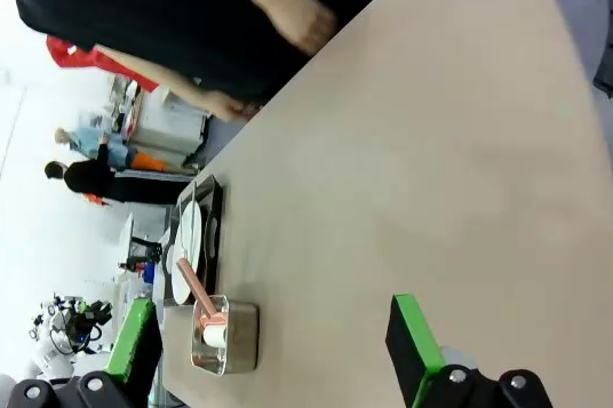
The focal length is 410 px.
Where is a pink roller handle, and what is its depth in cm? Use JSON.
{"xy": [197, 289], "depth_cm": 66.0}
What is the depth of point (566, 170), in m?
0.238
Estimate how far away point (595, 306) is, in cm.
20.1
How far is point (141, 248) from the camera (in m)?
2.384
